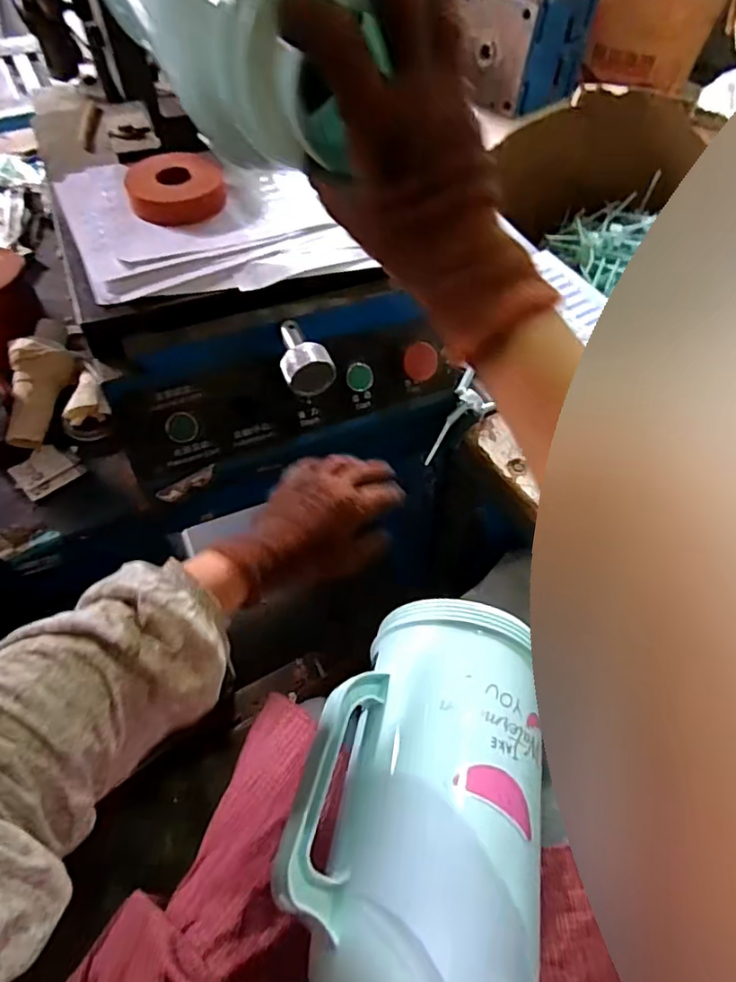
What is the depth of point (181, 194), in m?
0.564
